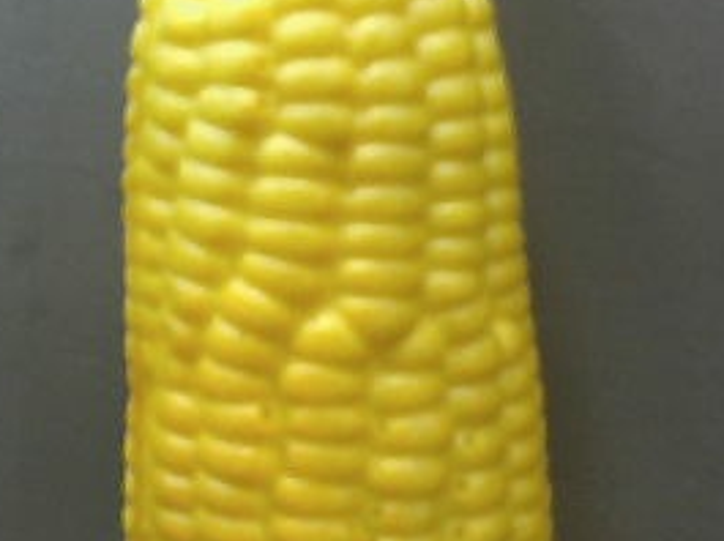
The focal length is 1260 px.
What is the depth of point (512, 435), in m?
0.127
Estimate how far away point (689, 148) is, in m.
0.146
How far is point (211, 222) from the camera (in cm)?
12.2
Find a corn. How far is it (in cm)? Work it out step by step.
Location: (337, 474)
Edges: (125, 250), (521, 236)
Size in the image = √((521 − 125)² + (250 − 236)²) = 396 px
Physical size ≈ 4.1 cm
Depth = focal length × physical size / size in the image = 1260 × 4.1 / 396 = 13.0 cm
